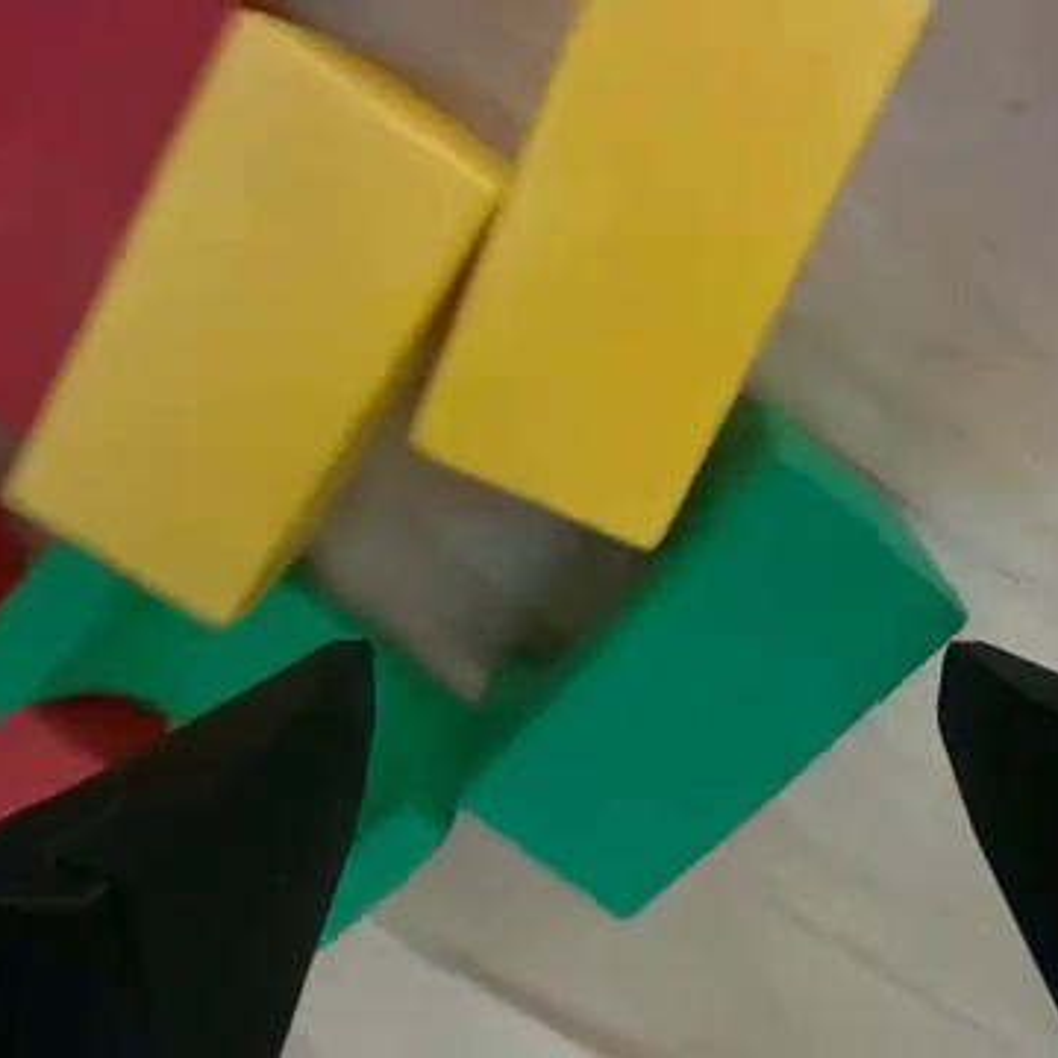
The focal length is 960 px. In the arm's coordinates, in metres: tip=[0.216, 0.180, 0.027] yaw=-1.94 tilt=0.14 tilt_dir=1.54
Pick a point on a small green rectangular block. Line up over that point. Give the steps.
Small green rectangular block: at (718, 692)
Where the gripper would land: (683, 659)
Offset right in the image ≈ 0.004 m
Offset up in the image ≈ -0.004 m
Image right, in the arm's axes = (cos(yaw), sin(yaw)) = (cos(-1.94), sin(-1.94)) = (-0.361, -0.933)
Image up, in the arm's axes = (-sin(yaw), cos(yaw)) = (0.933, -0.361)
Move = offset right * image right + offset up * image up = 0.004 * (-0.361, -0.933) + (-0.004) * (0.933, -0.361) = (-0.005, -0.002) m
New position = tip + move = (0.216, 0.180) + (-0.005, -0.002) = (0.211, 0.178) m
Length of the move = sqrt((-0.005)^2 + (-0.002)^2) = 0.005 m
Lined up already (within 0.02 m)? 0.005 < 0.02, so yes
